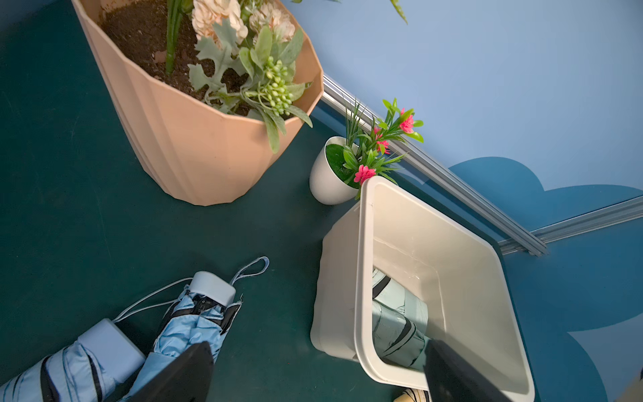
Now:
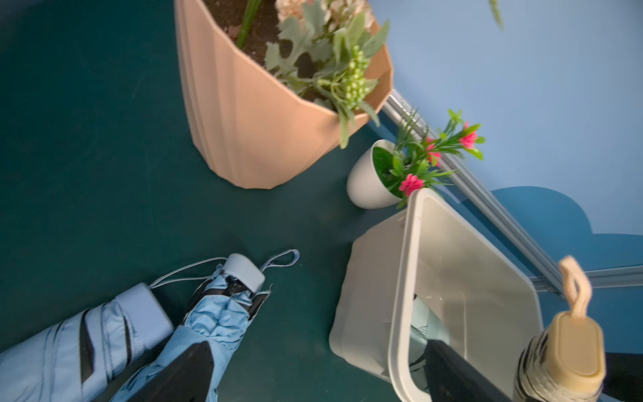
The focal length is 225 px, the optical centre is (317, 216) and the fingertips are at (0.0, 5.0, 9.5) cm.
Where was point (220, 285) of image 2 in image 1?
[187, 305]
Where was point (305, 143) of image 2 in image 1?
[247, 154]
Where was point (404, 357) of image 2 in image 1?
[369, 338]
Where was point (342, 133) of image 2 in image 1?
[271, 140]
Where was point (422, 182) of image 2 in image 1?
[374, 171]
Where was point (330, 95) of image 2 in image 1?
[258, 105]
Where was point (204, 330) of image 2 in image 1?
[174, 352]
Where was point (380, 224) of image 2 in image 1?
[342, 218]
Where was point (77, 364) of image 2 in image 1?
out of view
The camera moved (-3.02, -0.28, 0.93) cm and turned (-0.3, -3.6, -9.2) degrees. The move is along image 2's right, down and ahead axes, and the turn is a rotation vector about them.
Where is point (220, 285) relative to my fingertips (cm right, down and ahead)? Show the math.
In image 1: (187, 305)
Lens distortion: small
Corrected for the turn = (187, 305) rotated by (0.3, 3.6, 9.2) degrees = (194, 281)
Disparity in x = 194 - 220 = -26 px
Pixels from centre = 194 - 317 = -123 px
Depth = (focal length * move right - pixels from centre * move ahead) / disparity = (225 * (-3.02) - (-123) * 0.93) / (-26) = (-679.5 - (-114.39)) / (-26) = -565.11 / (-26) = 21.7 cm
Right of the camera: about -9.3 cm
Down from the camera: about 6.2 cm
From the fingertips = (right, down, depth) - fingertips = (-9.3, 6.2, 21.7) - (0.0, 5.0, 9.5) = (-9.3, 1.2, 12.2) cm
Between the fingers? no
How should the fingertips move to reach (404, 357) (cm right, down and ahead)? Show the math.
In image 1: (369, 338)
Lens distortion: small
Corrected for the turn = (369, 338) rotated by (0.3, 3.6, 9.2) degrees = (363, 346)
Disparity in x = 363 - 404 = -41 px
Pixels from centre = 363 - 317 = 46 px
Depth = (focal length * move right - pixels from centre * move ahead) / disparity = (225 * (-3.02) - 46 * 0.93) / (-41) = (-679.5 - 42.78) / (-41) = -722.28 / (-41) = 17.6 cm
Right of the camera: about 6.8 cm
Down from the camera: about 10.3 cm
From the fingertips = (right, down, depth) - fingertips = (6.8, 10.3, 17.6) - (0.0, 5.0, 9.5) = (6.8, 5.3, 8.1) cm
Between the fingers? no
